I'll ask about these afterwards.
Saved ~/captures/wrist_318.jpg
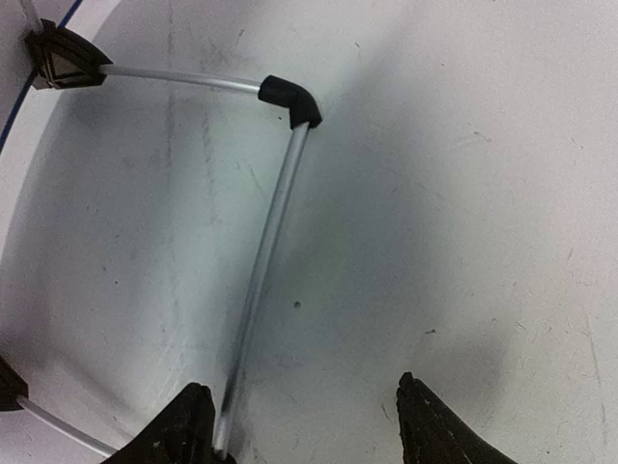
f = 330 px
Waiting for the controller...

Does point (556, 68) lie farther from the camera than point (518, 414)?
yep
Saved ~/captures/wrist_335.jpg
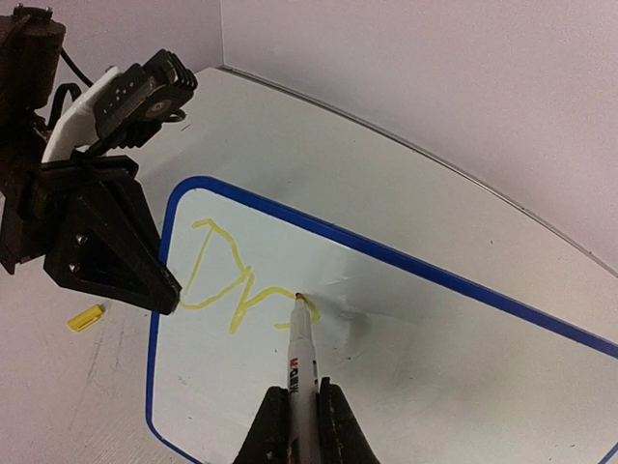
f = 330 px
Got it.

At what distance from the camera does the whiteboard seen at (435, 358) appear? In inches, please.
approx. 5.3 inches
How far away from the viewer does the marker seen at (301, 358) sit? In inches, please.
approx. 4.2 inches
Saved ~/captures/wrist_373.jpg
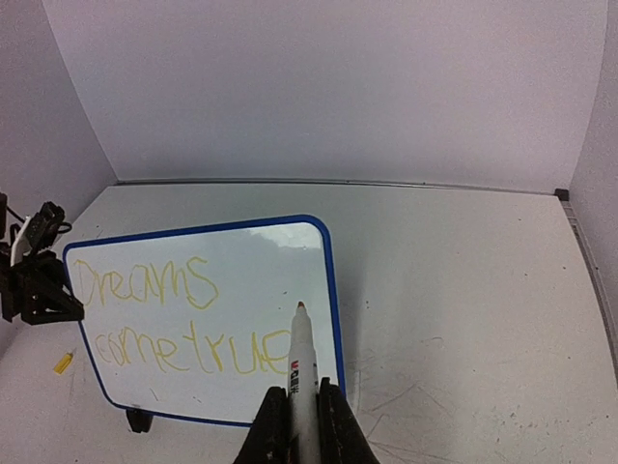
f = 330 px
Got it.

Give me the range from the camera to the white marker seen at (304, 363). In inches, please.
approx. 4.2 inches
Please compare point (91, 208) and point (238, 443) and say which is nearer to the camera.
point (238, 443)
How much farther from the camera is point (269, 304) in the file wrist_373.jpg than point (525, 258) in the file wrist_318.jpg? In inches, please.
7.3 inches
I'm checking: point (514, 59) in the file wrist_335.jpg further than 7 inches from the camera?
yep
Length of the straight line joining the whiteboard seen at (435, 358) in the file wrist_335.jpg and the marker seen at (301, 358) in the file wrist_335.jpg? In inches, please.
approx. 2.7 inches
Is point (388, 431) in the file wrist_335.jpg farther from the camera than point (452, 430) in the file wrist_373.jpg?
nope
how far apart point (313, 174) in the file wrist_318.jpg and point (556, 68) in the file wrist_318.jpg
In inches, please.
approx. 5.1 inches
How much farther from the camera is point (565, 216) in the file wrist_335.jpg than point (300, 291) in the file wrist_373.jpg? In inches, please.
5.8 inches
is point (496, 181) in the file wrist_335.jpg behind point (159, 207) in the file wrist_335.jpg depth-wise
yep
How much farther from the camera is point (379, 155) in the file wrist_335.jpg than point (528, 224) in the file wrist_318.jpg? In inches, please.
15.3 inches
